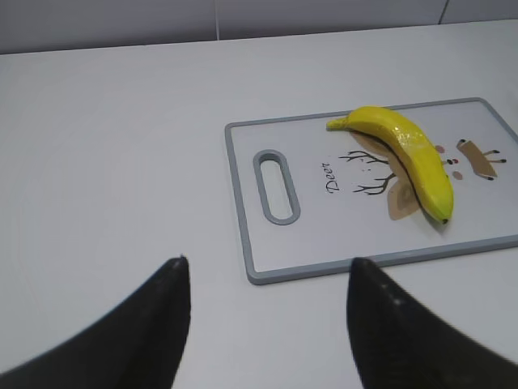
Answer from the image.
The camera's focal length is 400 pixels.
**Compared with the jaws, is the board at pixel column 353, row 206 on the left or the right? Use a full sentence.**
From the hand's current position, the board is to the right.

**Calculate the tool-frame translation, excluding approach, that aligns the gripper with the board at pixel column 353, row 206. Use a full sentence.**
To center the board at pixel column 353, row 206 on the tool axis, the gripper moves 95 mm to the right and 99 mm down.

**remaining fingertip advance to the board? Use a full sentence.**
Along the gripper's pointing direction, the board lies ahead of the fingertips by 289 mm.

